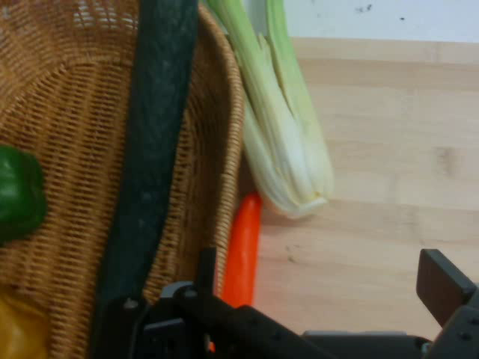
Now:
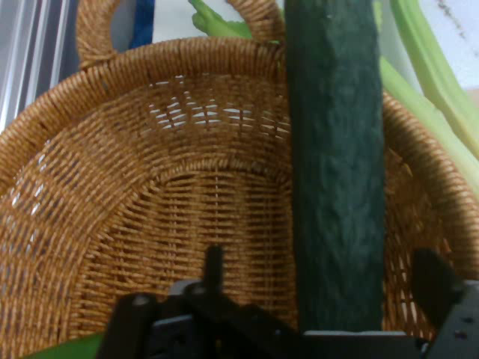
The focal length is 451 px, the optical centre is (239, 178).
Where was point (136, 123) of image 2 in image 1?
[54, 16]
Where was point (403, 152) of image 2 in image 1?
[215, 56]
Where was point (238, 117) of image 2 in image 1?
[131, 26]
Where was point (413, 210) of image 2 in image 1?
[220, 98]
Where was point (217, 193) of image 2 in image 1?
[107, 80]
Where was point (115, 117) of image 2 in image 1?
[38, 8]
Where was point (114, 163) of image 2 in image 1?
[35, 45]
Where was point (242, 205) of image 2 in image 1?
[123, 90]
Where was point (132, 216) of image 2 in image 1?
[43, 87]
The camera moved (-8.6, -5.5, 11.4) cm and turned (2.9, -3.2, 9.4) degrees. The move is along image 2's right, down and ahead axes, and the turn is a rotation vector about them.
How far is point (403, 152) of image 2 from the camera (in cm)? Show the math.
Match in image 1: (215, 56)
Lens distortion: small
Corrected for the turn = (215, 56) rotated by (-2.9, 3.2, -9.4) degrees = (223, 84)
Parallax in x = 223 - 403 = -180 px
Pixels from centre = 223 - 239 = -16 px
Depth = (focal length × move right - pixels from centre × move ahead) / parallax = (451 × (-8.6) - (-16) × 11.4) / (-180) = (-3878.6 - (-182.4)) / (-180) = -3696.2 / (-180) = 20.5 cm
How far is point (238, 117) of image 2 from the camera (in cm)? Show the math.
Match in image 1: (131, 26)
Lens distortion: small
Corrected for the turn = (131, 26) rotated by (-2.9, 3.2, -9.4) degrees = (138, 70)
Parallax in x = 138 - 238 = -100 px
Pixels from centre = 138 - 239 = -101 px
Depth = (focal length × move right - pixels from centre × move ahead) / parallax = (451 × (-8.6) - (-101) × 11.4) / (-100) = (-3878.6 - (-1151.4)) / (-100) = -2727.2 / (-100) = 27.3 cm
